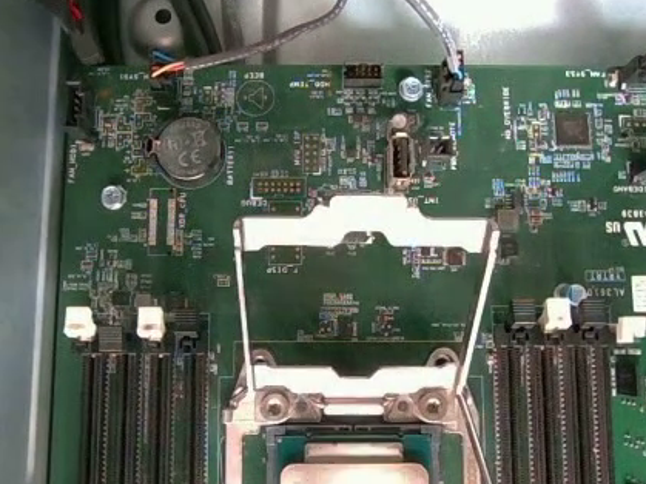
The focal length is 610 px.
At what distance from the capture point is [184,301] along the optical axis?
18.7cm

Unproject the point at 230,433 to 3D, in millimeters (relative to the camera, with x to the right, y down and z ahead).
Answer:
(-28, 57, 179)

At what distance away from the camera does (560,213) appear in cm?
19.4

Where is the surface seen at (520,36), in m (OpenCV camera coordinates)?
(0.070, -0.073, 0.220)

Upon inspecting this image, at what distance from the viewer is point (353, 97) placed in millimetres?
200

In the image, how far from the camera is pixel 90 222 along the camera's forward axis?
192 millimetres

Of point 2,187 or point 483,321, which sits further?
point 483,321

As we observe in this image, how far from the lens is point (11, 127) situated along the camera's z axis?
16.7cm

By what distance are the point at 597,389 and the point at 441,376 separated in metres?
0.048

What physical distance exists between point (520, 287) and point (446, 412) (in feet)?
0.150

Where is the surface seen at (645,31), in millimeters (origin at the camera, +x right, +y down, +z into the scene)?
(115, -75, 220)

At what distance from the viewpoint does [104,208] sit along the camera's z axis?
0.192 metres

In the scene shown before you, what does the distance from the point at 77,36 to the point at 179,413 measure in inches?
4.67

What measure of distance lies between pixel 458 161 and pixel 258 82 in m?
0.070

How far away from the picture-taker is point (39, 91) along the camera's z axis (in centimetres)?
18.4

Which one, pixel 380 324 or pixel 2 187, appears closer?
pixel 2 187

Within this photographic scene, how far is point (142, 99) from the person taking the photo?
19.9 cm

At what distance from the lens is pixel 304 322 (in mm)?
187

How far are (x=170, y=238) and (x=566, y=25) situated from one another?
6.20 inches

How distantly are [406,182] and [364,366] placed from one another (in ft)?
0.190
